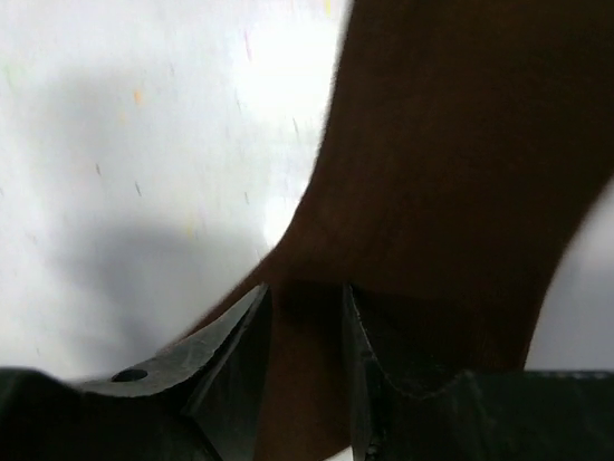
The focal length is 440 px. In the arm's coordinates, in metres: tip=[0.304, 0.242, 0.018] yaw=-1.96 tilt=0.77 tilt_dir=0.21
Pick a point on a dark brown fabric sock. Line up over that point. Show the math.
Dark brown fabric sock: pixel (492, 99)
Where the gripper would land: (312, 293)
Offset right in the picture ≈ 0.053 m
Offset up in the picture ≈ 0.063 m
Picture right, in the arm's axes = (cos(yaw), sin(yaw)) = (cos(-1.96), sin(-1.96)) = (-0.379, -0.925)
Picture up, in the arm's axes = (-sin(yaw), cos(yaw)) = (0.925, -0.379)
Move = offset right × picture right + offset up × picture up = 0.053 × (-0.379, -0.925) + 0.063 × (0.925, -0.379) = (0.038, -0.073) m
Goal = tip + move = (0.304, 0.242) + (0.038, -0.073) = (0.342, 0.169) m
Length of the move = √(0.038² + (-0.073)²) = 0.082 m
Lined up before the move (within 0.02 m)? 0.082 ≥ 0.02, so no
